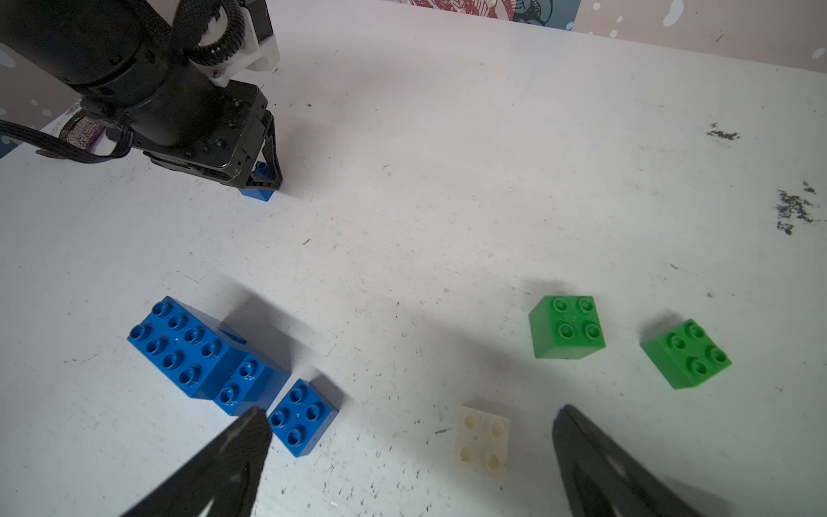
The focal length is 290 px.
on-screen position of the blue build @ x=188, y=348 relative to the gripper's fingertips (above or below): Above.
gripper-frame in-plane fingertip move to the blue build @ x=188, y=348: Left: 14 cm, then down: 4 cm.
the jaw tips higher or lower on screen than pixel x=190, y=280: Lower.
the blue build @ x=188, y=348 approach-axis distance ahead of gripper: 7 cm.
